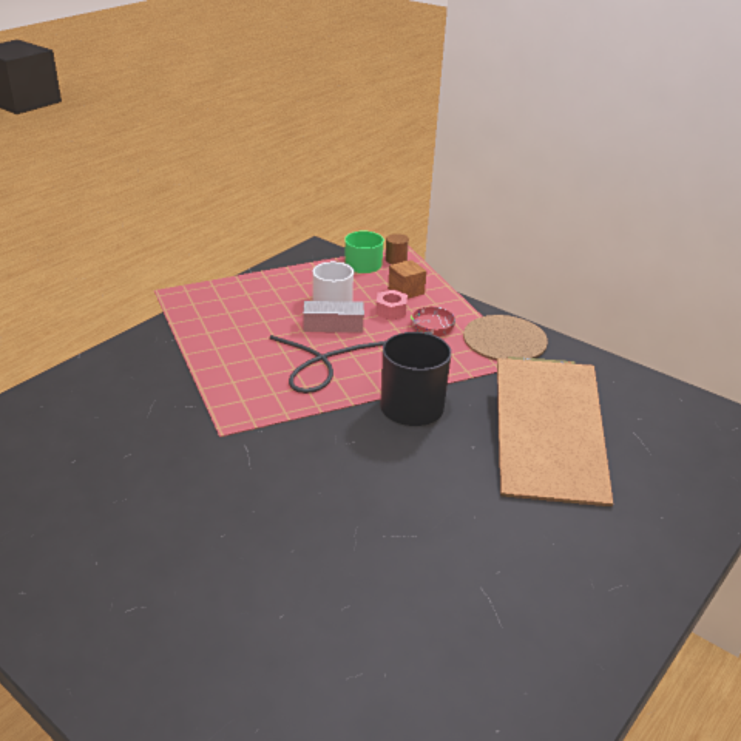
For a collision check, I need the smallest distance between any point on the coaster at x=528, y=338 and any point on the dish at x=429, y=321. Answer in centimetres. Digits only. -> 1.3
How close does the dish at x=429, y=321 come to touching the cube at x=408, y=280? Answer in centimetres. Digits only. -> 4.5
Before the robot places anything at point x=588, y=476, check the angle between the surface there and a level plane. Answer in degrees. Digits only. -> 10
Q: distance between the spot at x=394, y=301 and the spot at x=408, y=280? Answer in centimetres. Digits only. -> 3.5
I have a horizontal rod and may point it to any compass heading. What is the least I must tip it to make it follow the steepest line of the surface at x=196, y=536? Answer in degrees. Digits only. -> 0
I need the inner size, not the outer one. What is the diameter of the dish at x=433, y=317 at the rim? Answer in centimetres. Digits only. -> 5.2
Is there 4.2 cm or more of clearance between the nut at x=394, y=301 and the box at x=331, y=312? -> no
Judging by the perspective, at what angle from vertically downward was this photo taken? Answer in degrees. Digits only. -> 55
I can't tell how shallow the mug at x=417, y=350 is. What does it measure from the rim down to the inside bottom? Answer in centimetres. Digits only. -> 7.1
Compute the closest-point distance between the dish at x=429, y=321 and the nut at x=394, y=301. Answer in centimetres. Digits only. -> 1.2
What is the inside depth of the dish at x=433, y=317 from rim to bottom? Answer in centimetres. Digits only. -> 1.0
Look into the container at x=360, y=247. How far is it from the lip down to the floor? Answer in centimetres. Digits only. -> 3.7
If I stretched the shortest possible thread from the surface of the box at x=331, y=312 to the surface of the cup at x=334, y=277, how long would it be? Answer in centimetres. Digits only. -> 2.0
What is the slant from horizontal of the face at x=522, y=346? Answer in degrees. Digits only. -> 0
